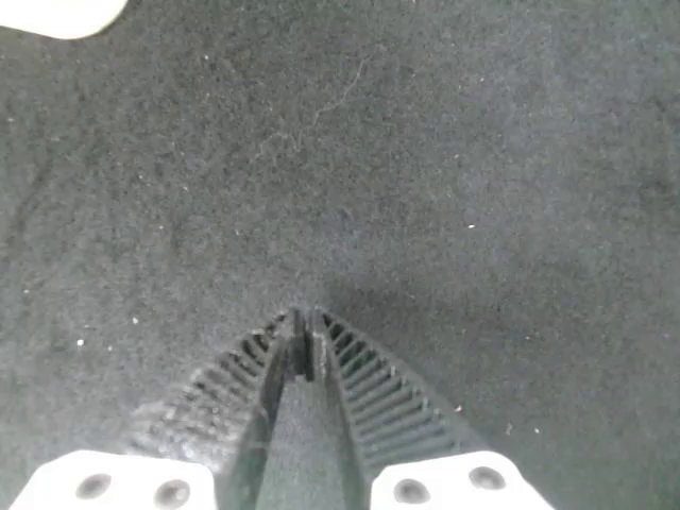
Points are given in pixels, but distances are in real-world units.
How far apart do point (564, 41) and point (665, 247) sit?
6.7cm

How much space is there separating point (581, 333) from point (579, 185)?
1.71 inches

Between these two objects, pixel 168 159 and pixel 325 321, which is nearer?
pixel 325 321

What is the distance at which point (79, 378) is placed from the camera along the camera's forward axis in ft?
0.481

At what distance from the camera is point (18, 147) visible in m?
0.146

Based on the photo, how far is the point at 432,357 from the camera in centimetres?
14.4

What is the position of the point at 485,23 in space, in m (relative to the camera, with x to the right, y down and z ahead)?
(0.045, -0.067, 0.146)

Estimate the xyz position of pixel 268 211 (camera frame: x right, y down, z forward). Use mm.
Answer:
(-20, -11, 146)

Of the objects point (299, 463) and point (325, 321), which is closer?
point (325, 321)

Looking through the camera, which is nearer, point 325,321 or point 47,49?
point 325,321

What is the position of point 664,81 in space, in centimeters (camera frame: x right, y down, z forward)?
(9.8, -4.9, 14.3)

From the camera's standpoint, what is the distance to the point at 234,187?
0.482 ft

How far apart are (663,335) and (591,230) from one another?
0.123 ft

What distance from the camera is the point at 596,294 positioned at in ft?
0.467

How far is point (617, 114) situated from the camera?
143 mm

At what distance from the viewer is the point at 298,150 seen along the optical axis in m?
0.147

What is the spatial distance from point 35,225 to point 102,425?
0.064m

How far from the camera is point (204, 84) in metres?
0.148

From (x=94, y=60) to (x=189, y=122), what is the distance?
3.6 centimetres

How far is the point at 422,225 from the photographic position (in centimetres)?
14.5

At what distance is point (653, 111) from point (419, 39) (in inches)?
2.84
